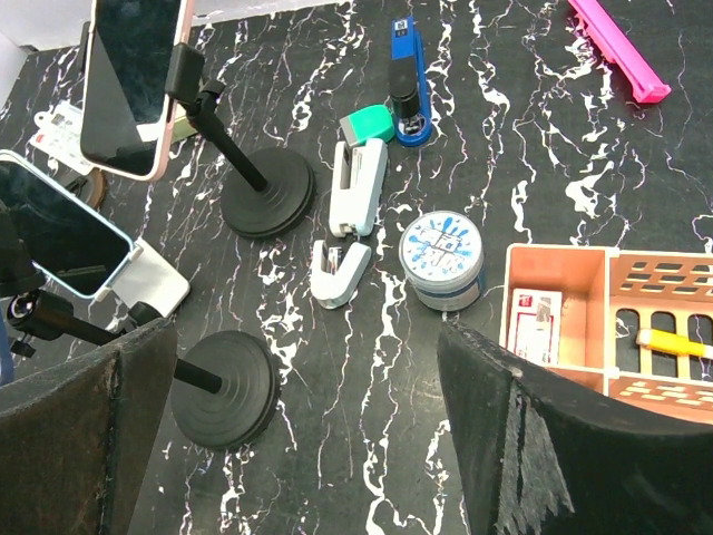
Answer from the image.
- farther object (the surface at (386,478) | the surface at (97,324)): the surface at (97,324)
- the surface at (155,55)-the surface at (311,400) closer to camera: the surface at (155,55)
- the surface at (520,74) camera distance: 0.506 m
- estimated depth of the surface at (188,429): 0.442 m
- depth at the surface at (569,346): 0.388 m
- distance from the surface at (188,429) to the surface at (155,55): 0.321 m
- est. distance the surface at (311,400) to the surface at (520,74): 0.389 m
